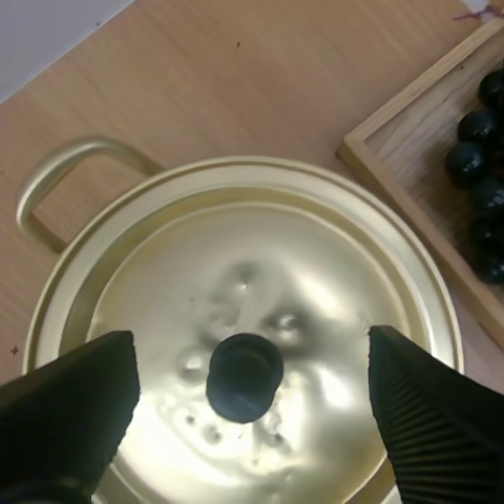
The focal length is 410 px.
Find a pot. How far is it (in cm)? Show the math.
Location: (345, 284)
Opposite edges: (32, 320), (456, 320)
Size in pixels = 456 - 32 = 424 px
True size ≈ 16.8 cm
Depth = focal length × true size / size in pixels = 410 × 16.8 / 424 = 16.2 cm
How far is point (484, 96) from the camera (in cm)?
22.9
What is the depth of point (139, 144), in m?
0.238
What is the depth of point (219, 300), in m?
0.163
